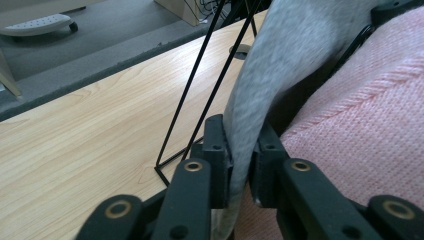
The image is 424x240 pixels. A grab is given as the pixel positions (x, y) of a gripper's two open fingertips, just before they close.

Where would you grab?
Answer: [[156, 71], [227, 46]]

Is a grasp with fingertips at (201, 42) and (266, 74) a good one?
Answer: No

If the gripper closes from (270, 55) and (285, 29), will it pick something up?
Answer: No

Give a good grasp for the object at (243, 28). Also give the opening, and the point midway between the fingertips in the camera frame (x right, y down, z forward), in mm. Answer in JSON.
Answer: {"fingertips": [[222, 86], [249, 36]], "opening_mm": 68, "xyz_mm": [19, -46, 164]}

